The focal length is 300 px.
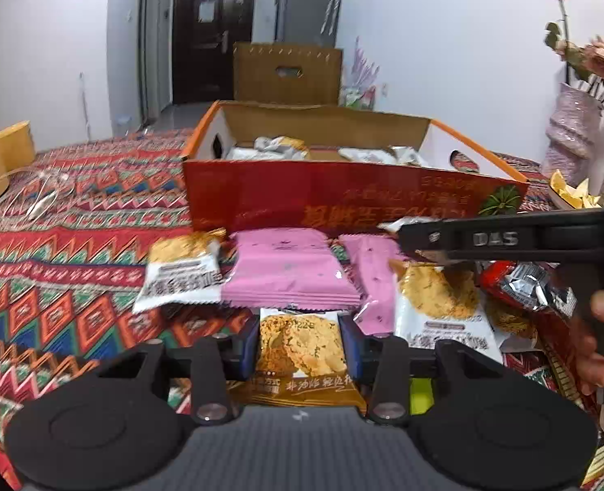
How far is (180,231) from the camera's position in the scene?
243 millimetres

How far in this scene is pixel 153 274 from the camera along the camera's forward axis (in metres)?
0.17

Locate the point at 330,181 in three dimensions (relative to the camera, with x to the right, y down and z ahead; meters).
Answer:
(0.021, -0.046, 0.213)

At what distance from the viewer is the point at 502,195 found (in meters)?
0.25

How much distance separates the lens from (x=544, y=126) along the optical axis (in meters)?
0.64

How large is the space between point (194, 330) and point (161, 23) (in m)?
4.44

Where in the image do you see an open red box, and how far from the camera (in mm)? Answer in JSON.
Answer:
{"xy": [345, 197], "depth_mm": 224}

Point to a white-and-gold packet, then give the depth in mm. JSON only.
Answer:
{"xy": [182, 272], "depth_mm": 169}

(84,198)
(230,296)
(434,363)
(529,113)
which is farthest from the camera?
(529,113)

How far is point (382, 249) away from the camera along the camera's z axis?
212 millimetres

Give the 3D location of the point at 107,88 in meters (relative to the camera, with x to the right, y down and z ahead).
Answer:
(-1.597, -1.298, 1.877)

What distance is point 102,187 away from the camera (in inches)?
11.75

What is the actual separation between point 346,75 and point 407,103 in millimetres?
1077

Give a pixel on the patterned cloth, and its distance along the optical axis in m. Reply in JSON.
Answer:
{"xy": [80, 237], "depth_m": 0.222}

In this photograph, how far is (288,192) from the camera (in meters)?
0.21

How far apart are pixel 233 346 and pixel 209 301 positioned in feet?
0.21

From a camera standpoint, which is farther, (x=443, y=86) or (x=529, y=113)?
(x=443, y=86)

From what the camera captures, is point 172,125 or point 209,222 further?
point 172,125

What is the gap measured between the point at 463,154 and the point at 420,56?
1.25m

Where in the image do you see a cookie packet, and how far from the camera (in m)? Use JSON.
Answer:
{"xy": [300, 343], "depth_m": 0.131}

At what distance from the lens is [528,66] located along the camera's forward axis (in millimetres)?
630
